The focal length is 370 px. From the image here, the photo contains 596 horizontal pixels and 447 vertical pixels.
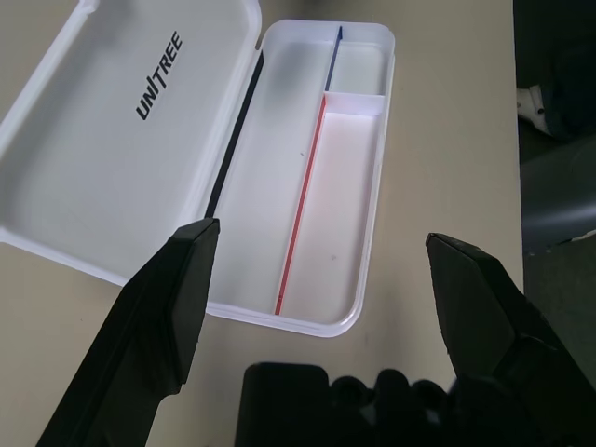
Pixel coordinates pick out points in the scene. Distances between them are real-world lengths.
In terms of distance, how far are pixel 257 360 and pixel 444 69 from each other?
21.1 centimetres

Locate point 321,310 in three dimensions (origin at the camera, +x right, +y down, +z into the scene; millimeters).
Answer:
(11, 41, 178)

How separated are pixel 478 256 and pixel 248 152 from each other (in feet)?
0.502

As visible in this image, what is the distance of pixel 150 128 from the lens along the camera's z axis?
17.4 centimetres

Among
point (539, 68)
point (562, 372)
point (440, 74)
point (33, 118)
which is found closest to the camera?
point (562, 372)

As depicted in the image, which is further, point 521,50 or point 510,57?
point 521,50

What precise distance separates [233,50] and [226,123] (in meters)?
0.050

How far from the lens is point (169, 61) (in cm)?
18.5

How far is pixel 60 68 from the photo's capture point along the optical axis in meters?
0.135

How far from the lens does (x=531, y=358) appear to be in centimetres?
7.3

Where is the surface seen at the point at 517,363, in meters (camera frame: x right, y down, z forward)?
(0.045, 0.029, 0.075)

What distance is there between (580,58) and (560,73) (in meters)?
0.051

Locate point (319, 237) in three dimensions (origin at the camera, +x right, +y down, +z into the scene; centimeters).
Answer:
(1.1, 0.6, 19.4)

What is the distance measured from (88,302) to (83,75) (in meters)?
0.113

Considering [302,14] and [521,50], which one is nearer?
[302,14]

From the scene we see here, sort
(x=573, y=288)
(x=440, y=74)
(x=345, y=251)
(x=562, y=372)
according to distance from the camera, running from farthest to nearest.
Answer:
1. (x=573, y=288)
2. (x=440, y=74)
3. (x=345, y=251)
4. (x=562, y=372)

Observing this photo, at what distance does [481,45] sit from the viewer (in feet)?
0.797

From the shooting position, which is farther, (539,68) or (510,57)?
(539,68)

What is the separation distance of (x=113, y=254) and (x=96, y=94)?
6.6 cm

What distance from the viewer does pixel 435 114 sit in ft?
0.731

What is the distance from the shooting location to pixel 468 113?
221 mm

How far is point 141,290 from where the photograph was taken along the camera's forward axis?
8.6 centimetres

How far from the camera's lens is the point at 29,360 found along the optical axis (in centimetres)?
18.1
